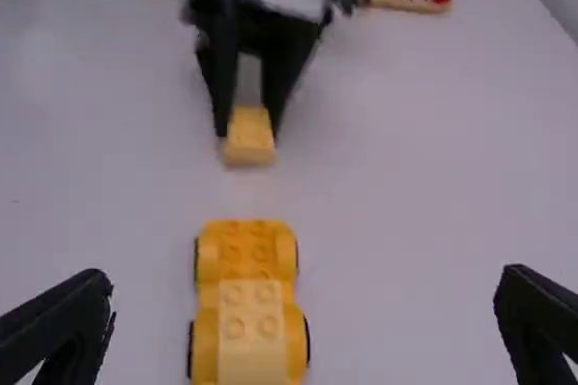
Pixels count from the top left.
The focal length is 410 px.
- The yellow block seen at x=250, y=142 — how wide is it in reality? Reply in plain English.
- Width-wise, the yellow block seen at x=250, y=142 comes in at 3.2 cm.
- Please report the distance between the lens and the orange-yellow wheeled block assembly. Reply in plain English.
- Seen from the camera, the orange-yellow wheeled block assembly lies at a depth of 19.1 cm.
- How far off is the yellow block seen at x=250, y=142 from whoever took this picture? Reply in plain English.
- The range from the camera to the yellow block seen at x=250, y=142 is 28.5 cm.
